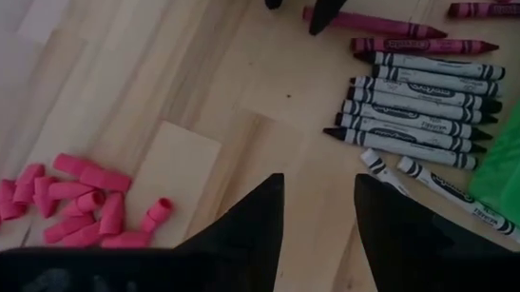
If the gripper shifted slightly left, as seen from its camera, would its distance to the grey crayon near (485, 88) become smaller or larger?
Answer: Larger.
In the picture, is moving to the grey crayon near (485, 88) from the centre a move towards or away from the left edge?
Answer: Away from.
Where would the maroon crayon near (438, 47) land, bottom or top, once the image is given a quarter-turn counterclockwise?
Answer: Top.
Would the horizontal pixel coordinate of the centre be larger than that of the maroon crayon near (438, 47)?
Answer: No.
